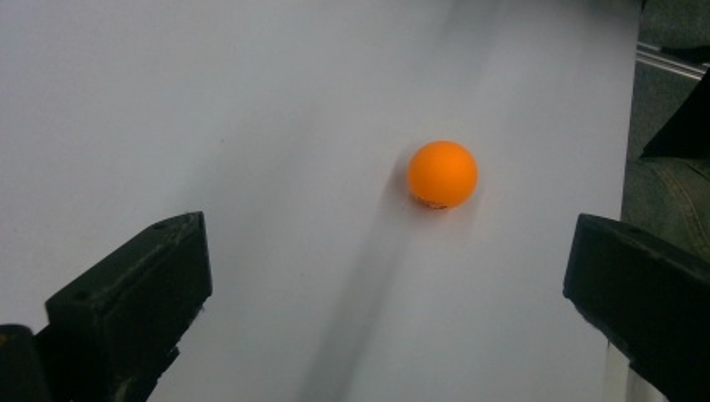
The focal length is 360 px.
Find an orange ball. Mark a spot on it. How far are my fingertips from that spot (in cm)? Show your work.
Where the fingertips would meet: at (386, 225), depth ~ 11.4 cm
Orange ball: at (442, 173), depth ~ 19.8 cm
Forward = object depth - fingertip depth = 19.8 - 11.4 = 8.4 cm
Right of the fingertips ~ 3.8 cm
Down from the fingertips ~ -2.3 cm
Total distance = sqrt(forward**2 + right**2 + down**2) = sqrt(8.4**2 + 3.8**2 + (-2.3)**2) = 9.5 cm
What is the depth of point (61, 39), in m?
0.272
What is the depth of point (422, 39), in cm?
28.7
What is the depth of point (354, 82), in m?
0.268
